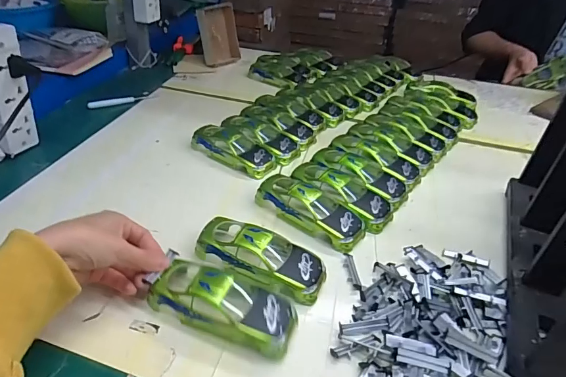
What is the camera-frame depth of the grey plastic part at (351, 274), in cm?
39.6
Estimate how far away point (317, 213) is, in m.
0.434
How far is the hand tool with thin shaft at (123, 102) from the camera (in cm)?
70.7
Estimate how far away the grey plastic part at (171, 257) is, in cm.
35.6
